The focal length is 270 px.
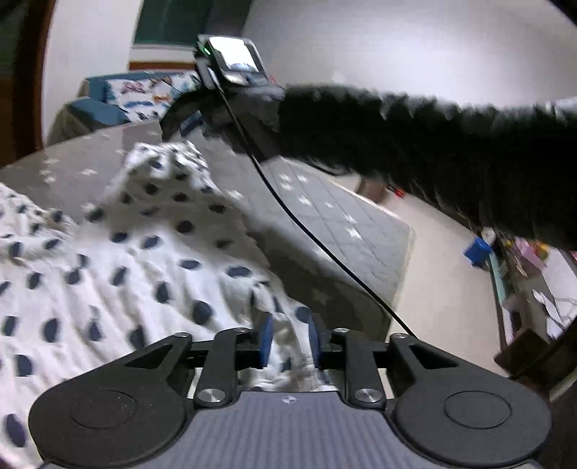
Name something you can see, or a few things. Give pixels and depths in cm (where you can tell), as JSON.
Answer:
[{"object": "dangling cable", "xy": [307, 230]}, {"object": "spotted garment", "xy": [144, 260], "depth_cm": 20.8}]

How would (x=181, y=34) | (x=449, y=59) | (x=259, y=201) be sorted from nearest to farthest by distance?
1. (x=259, y=201)
2. (x=449, y=59)
3. (x=181, y=34)

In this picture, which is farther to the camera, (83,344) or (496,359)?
(496,359)

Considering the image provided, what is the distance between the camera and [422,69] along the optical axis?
2105 millimetres

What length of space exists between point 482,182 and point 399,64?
9.903 ft

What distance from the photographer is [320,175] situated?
500 millimetres

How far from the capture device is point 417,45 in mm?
1982

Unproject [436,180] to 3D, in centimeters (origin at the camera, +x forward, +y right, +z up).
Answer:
(21.6, 13.6, 6.9)

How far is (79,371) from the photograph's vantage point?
119 mm

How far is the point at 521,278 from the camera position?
1.264 m

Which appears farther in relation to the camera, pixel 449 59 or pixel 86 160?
pixel 449 59

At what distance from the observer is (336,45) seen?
2405mm

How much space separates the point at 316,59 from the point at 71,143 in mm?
3160

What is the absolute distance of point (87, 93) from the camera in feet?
4.205

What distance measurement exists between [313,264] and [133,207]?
217mm

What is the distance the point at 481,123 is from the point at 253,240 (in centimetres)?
25.9

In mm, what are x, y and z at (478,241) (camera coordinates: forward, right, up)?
(1720, 1468, 105)

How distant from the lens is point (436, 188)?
22.3 centimetres
